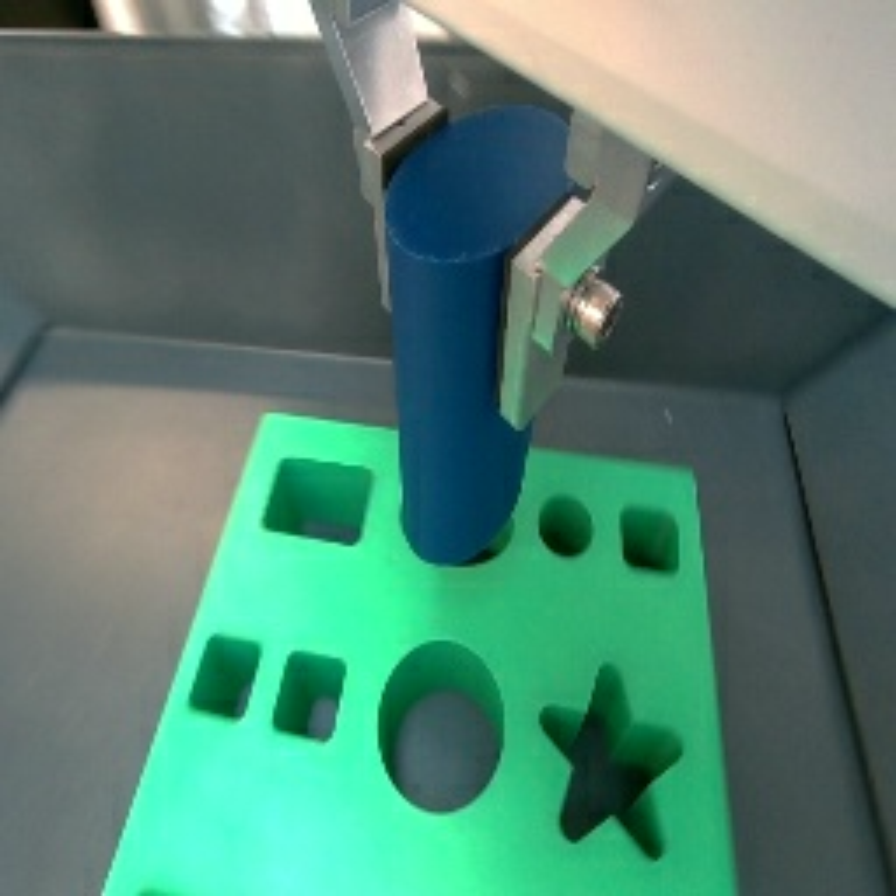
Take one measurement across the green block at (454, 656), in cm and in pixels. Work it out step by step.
Actual span ≈ 23.2 cm
Edge pixels: (183, 656), (712, 656)
Span in the image = 712 - 183 = 529 px
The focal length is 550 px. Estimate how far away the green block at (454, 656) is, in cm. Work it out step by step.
Distance from the camera = focal length * actual span / span in the image = 550 * 23.2 / 529 = 24.1 cm
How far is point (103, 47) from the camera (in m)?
0.303
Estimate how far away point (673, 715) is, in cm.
22.3
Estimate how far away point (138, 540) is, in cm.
33.0
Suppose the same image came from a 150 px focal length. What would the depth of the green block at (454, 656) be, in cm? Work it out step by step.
Distance from the camera = focal length * actual span / span in the image = 150 * 23.2 / 529 = 6.6 cm
